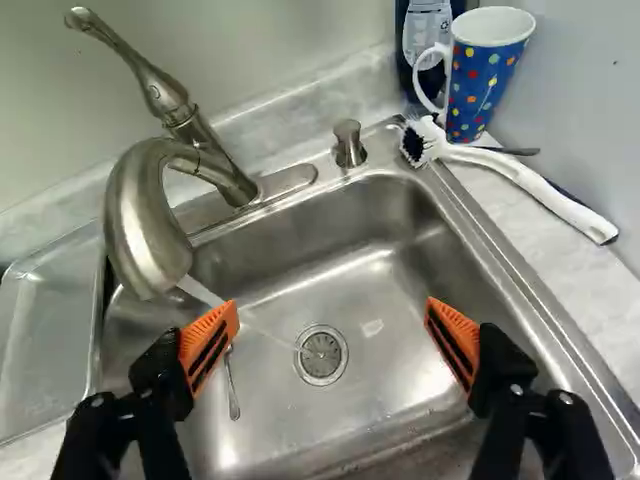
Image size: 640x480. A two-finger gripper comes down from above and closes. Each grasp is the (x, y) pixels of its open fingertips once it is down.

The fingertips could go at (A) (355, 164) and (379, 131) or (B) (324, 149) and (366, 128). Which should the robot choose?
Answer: B

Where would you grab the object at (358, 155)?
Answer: [[330, 148], [368, 140]]

